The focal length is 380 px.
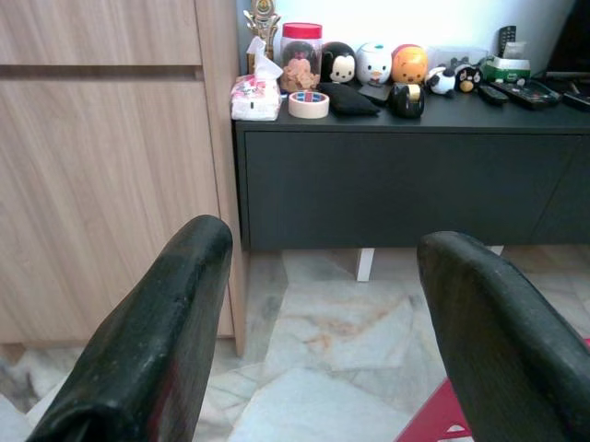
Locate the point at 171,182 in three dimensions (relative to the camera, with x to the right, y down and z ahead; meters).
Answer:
(-0.214, -0.070, 0.656)

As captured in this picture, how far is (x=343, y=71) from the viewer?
3.306 feet

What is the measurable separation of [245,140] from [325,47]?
437mm

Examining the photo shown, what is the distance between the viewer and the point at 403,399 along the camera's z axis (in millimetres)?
899

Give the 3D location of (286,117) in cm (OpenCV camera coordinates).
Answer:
(-1.7, -23.2, 82.2)

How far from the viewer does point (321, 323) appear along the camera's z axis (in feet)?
3.524

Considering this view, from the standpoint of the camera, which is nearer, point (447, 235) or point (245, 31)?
point (447, 235)

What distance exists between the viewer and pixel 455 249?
8.5cm

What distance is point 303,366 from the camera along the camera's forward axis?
962 mm

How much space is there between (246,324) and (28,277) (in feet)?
1.759

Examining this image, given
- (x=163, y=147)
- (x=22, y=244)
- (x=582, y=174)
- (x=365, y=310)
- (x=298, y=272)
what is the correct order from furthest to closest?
(x=298, y=272) > (x=365, y=310) > (x=582, y=174) > (x=22, y=244) > (x=163, y=147)

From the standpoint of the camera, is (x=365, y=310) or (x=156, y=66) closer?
(x=156, y=66)

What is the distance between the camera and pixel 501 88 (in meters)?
1.029

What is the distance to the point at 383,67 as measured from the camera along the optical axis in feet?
3.337

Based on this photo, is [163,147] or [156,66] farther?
[163,147]

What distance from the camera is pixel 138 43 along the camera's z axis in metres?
0.519

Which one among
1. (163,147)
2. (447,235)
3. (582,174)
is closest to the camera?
(447,235)

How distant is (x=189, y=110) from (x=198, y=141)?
0.171ft

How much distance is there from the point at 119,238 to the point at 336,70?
2.283 ft

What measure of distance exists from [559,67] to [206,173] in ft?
3.371

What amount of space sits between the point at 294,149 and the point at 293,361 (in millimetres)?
543

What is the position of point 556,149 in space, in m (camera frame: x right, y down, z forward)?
(0.618, -0.173, 0.868)

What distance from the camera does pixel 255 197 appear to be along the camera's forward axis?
88.9cm
